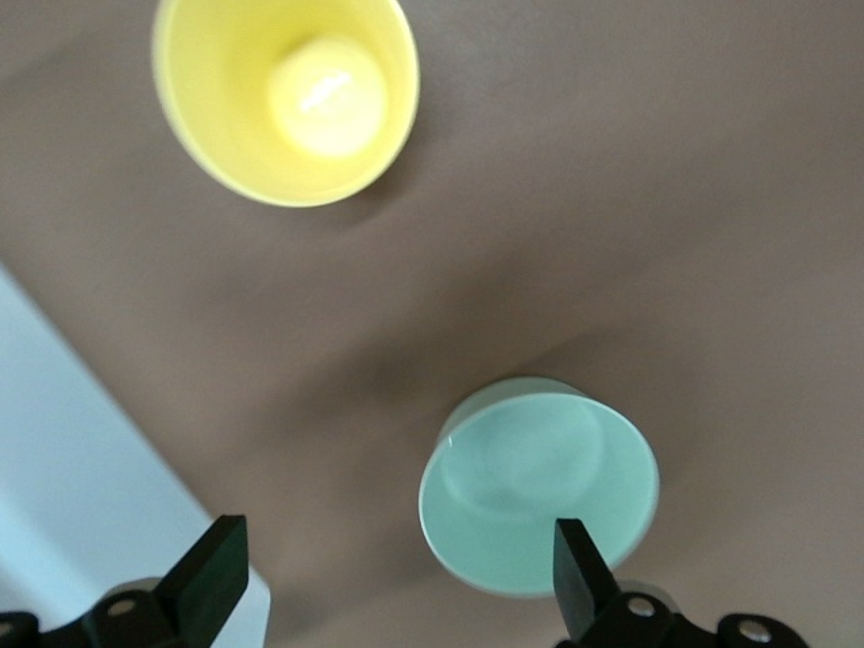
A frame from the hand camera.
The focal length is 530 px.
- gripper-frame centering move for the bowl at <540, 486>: 7.2 cm to the right, 4.4 cm down
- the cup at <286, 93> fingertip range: 17.2 cm
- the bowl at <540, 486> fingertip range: 16.7 cm
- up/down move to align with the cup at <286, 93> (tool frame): 15.3 cm up
